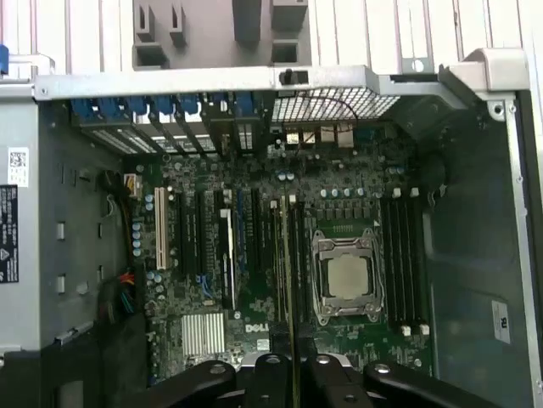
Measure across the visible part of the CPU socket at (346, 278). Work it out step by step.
True span ≈ 8.3 cm
Edge pixels: (344, 238), (349, 314)
Span in the image = √((349 − 344)² + (314 − 238)²) = 76 px
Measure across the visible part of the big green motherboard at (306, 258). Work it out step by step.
True span ≈ 30.3 cm
Edge pixels: (144, 270), (419, 250)
Span in the image = √((419 − 144)² + (270 − 250)²) = 276 px
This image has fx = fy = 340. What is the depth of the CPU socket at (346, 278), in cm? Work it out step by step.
Distance from the camera = focal length × true span / span in the image = 340 × 8.3 / 76 = 37.1 cm
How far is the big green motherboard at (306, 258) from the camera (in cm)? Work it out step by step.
Distance from the camera = focal length × true span / span in the image = 340 × 30.3 / 276 = 37.3 cm
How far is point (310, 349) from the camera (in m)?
0.131
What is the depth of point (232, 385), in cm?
10.5
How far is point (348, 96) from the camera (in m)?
0.264
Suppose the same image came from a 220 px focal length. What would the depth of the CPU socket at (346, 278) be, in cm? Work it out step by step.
Distance from the camera = focal length × true span / span in the image = 220 × 8.3 / 76 = 24.0 cm
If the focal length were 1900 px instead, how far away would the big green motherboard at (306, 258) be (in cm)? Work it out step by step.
Distance from the camera = focal length × true span / span in the image = 1900 × 30.3 / 276 = 208.6 cm
